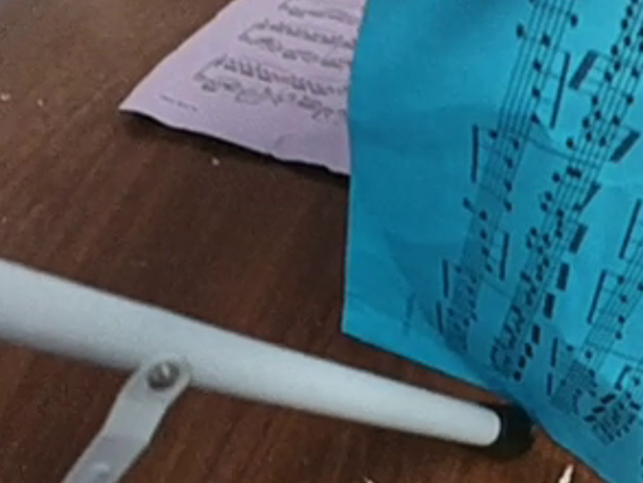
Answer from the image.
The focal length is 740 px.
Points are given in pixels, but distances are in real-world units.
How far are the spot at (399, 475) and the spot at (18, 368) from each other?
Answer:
Straight-line distance, the spot at (399, 475) to the spot at (18, 368): 17.6 cm.
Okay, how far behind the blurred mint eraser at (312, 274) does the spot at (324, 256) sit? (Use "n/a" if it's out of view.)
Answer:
n/a
